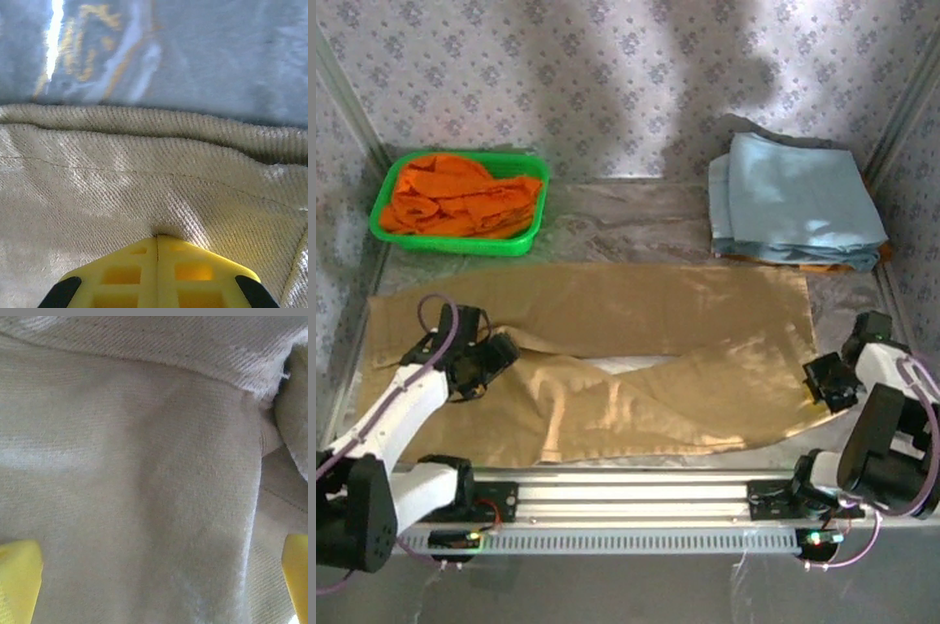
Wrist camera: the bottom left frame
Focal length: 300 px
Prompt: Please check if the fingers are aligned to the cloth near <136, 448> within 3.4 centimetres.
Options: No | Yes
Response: Yes

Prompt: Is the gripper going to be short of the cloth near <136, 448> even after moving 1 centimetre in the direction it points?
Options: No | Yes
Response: Yes

